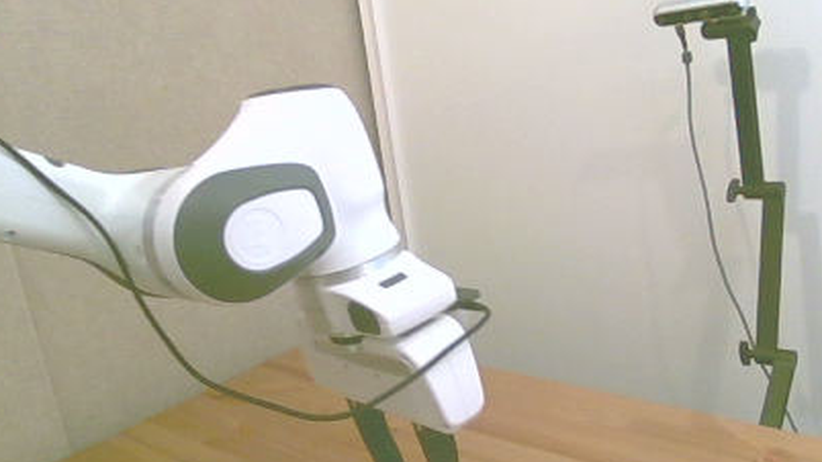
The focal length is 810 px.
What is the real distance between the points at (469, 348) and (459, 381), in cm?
2.4
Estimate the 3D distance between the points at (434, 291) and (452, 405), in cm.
7.9
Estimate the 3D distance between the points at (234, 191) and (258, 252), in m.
0.041
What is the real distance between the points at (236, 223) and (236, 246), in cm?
1.4
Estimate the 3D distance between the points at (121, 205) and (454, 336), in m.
0.251
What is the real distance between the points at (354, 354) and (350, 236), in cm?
11.3
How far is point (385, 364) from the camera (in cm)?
60.1
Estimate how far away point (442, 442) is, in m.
0.624
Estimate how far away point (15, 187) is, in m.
0.525
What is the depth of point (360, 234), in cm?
57.7
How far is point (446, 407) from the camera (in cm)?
55.4
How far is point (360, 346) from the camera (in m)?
0.625
